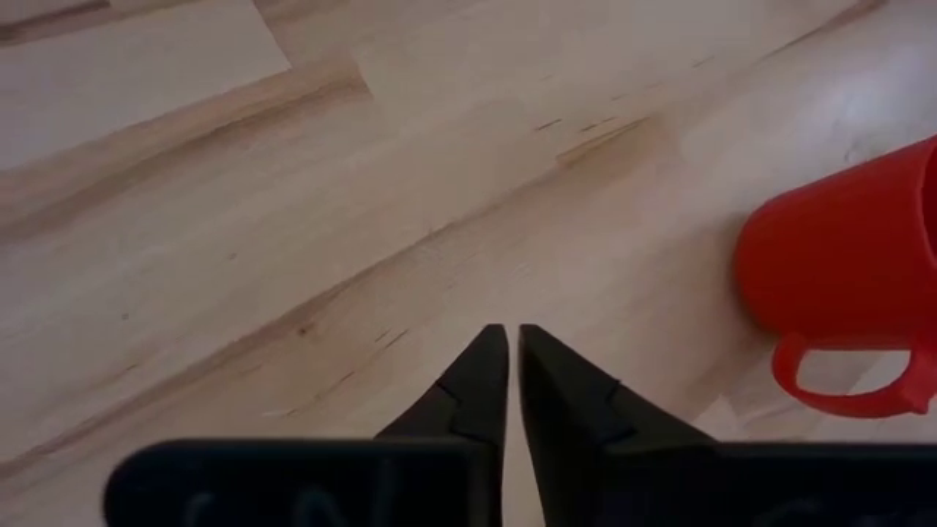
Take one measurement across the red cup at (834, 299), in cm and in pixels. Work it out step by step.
Actual size ≈ 10.3 cm
Opposite edges: (834, 174), (834, 415)
Size in pixels = 415 - 174 = 241 px
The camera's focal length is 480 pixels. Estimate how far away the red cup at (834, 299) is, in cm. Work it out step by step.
Distance = focal length × actual size / size in pixels = 480 × 10.3 / 241 = 20.5 cm
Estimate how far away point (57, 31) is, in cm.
18.2
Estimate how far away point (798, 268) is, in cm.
20.7
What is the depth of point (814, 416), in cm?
25.0
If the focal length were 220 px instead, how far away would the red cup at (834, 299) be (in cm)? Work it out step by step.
Distance = focal length × actual size / size in pixels = 220 × 10.3 / 241 = 9.4 cm
